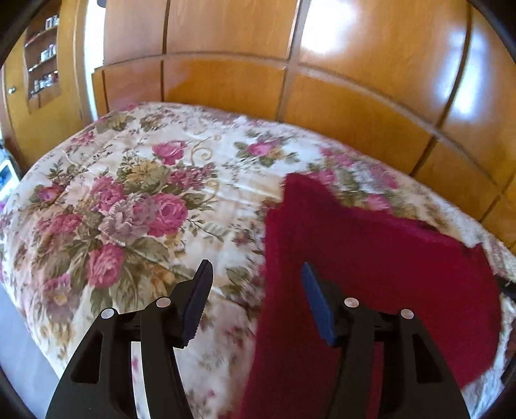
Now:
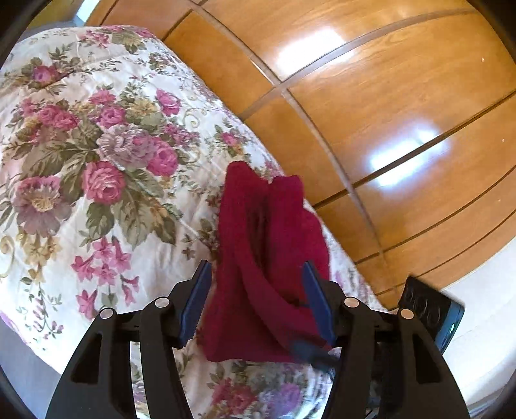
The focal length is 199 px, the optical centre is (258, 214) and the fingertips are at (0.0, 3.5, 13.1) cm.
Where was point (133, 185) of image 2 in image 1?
[131, 258]
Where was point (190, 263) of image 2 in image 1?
[207, 335]
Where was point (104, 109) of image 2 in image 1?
[103, 195]
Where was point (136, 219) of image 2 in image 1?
[135, 295]
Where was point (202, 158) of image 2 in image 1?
[223, 189]
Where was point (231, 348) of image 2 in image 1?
out of view
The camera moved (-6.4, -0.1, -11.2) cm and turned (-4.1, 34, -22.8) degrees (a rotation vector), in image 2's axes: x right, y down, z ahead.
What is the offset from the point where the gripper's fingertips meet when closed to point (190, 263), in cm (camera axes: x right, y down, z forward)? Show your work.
Match in image 1: (207, 335)
Lens distortion: large, but it mostly cancels out here
Corrected for the turn = (207, 335) rotated by (4.1, -34, 22.8) degrees = (-32, 303)
Parallax in x = -32 − 190 = -222 px
Pixels from centre = -32 − 258 = -290 px
Depth = (focal length × move right − pixels from centre × move ahead) / parallax = (199 × (-6.4) − (-290) × (-11.2)) / (-222) = (-1273.6 − 3248) / (-222) = -4521.6 / (-222) = 20.4 cm
Right of the camera ≈ -7.4 cm
Down from the camera ≈ 5.3 cm
From the fingertips = (right, down, depth) − fingertips = (-7.4, 5.3, 20.4) − (0.0, 3.5, 13.1) = (-7.4, 1.8, 7.3) cm
Between the fingers? no
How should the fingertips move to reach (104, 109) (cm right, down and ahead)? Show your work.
Match in image 1: (103, 195)
Lens distortion: too large to triangulate
Depth by eye ≈ 16.8 cm
Right of the camera ≈ -19.3 cm
Down from the camera ≈ -13.3 cm
From the fingertips = (right, down, depth) − fingertips = (-19.3, -13.3, 16.8) − (0.0, 3.5, 13.1) = (-19.3, -16.8, 3.7) cm
Between the fingers? no
